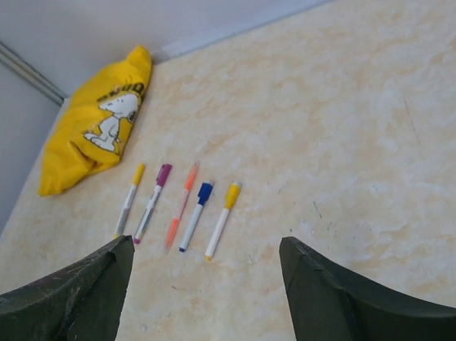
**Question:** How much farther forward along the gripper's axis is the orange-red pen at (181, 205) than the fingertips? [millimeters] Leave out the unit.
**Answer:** 218

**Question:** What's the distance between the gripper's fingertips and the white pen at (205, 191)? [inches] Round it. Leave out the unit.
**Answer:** 12

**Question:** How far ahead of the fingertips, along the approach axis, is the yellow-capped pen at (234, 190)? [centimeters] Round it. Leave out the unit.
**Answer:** 20

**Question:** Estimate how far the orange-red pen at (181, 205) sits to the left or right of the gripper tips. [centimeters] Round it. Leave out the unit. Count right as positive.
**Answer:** -5

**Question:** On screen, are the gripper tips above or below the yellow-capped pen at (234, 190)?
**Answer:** below

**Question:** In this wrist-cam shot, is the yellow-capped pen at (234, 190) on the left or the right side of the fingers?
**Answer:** right

